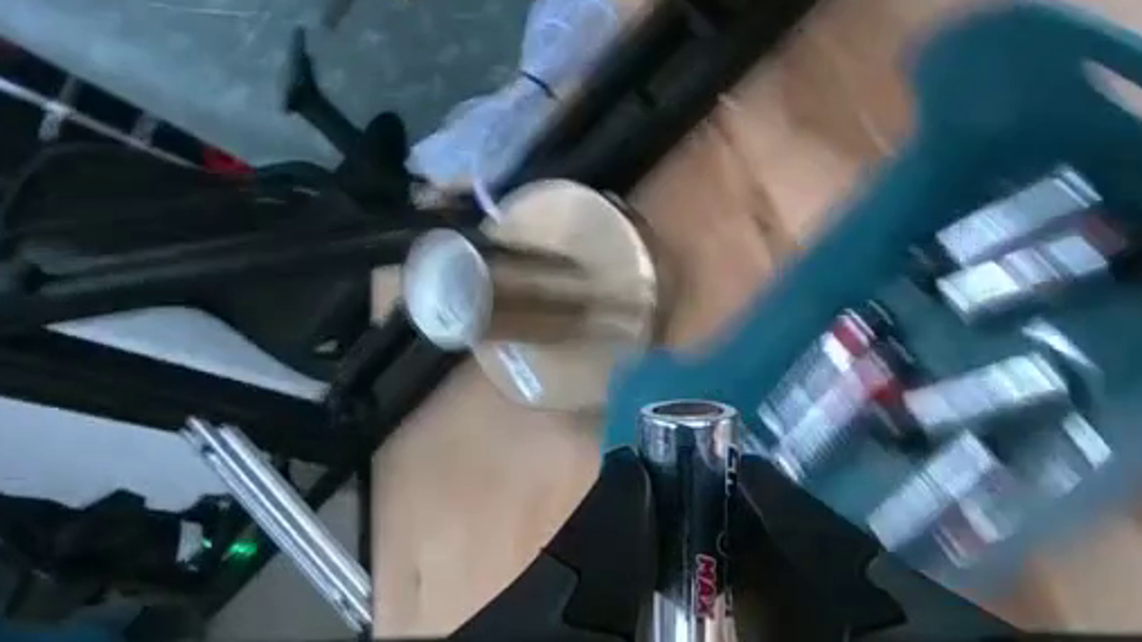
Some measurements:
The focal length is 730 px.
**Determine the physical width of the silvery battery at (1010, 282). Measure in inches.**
0.6 inches.

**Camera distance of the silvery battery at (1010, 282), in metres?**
0.187 metres.

